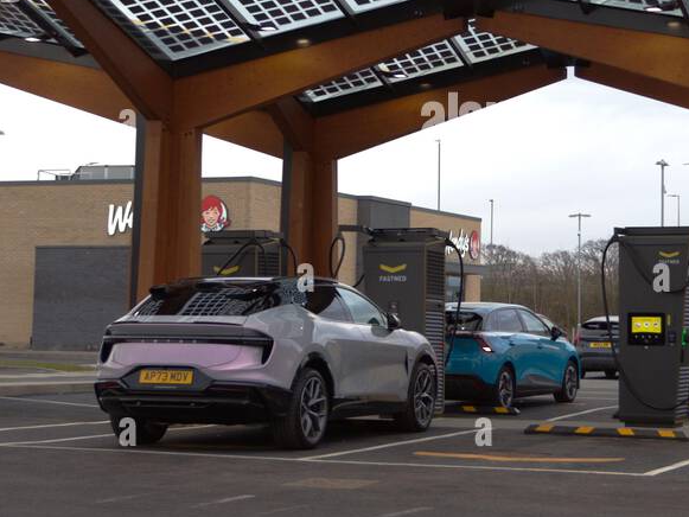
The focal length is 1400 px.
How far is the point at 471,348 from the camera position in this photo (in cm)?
1894

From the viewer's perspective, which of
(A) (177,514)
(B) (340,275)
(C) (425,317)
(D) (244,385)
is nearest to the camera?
(A) (177,514)

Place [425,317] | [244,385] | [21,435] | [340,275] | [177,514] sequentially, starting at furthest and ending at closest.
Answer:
[340,275]
[425,317]
[21,435]
[244,385]
[177,514]

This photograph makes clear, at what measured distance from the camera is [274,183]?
47970 mm

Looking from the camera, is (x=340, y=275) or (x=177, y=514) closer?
(x=177, y=514)

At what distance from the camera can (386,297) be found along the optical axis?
18.2 metres

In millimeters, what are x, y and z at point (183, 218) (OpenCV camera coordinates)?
(-2281, -573, 20266)

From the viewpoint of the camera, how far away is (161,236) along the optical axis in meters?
20.2

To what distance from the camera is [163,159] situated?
2018 centimetres

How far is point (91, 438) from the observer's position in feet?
48.5

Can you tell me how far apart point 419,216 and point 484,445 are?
132 ft

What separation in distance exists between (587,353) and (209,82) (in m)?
13.6

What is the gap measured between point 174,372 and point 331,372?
165 centimetres

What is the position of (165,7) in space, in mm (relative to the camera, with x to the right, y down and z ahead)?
(-2326, -3272, 18422)

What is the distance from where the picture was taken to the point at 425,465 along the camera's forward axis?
1235cm

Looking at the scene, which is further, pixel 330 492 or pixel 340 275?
pixel 340 275

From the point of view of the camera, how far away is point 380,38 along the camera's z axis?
18974mm

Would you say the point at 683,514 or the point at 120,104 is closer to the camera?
the point at 683,514

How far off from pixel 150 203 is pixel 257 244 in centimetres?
185

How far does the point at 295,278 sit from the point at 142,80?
6803mm

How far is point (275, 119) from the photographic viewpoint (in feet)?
74.1

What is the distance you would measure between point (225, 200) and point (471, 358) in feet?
93.0

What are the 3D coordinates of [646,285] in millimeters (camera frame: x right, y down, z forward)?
(3455, 313, 15838)
